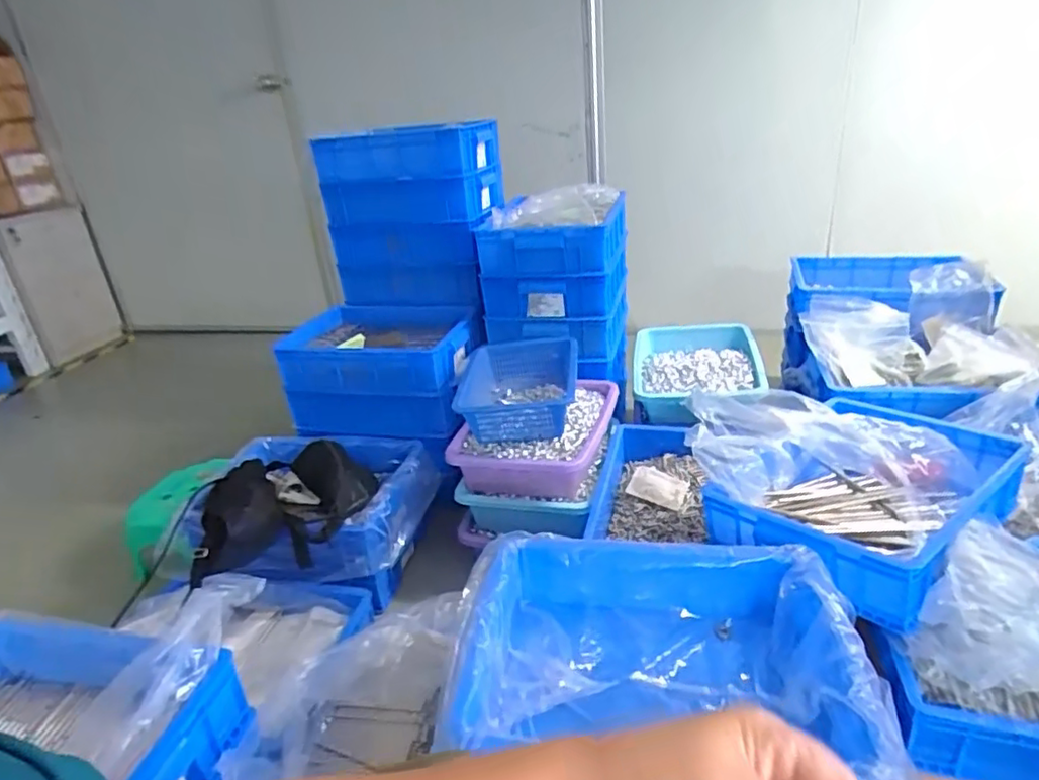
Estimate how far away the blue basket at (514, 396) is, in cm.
128.7
